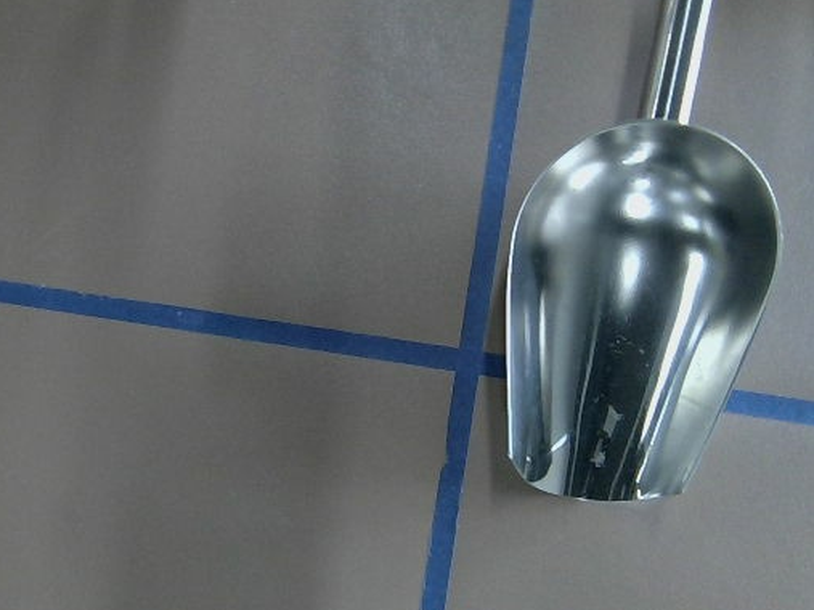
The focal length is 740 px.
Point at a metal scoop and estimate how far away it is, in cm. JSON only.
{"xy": [638, 336], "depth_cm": 28.5}
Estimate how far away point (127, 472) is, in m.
0.32
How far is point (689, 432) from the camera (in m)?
0.29
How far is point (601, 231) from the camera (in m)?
0.28
